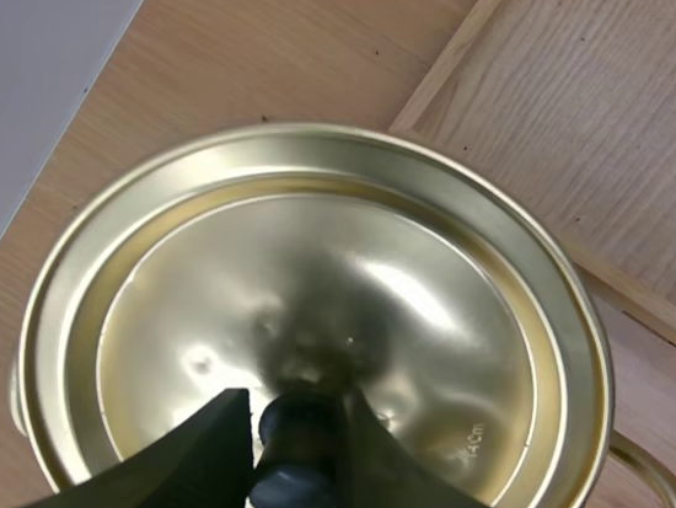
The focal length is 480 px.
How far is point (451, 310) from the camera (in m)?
0.132
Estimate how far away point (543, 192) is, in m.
0.209
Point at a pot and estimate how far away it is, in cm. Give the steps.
Location: (271, 256)
Opposite edges: (37, 282), (610, 371)
Size in pixels = sqrt((610 - 37)**2 + (371 - 282)**2) = 580 px
Actual size ~ 15.8 cm
Distance from the camera = focal length * actual size / size in pixels = 480 * 15.8 / 580 = 13.1 cm
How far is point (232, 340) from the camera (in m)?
0.136
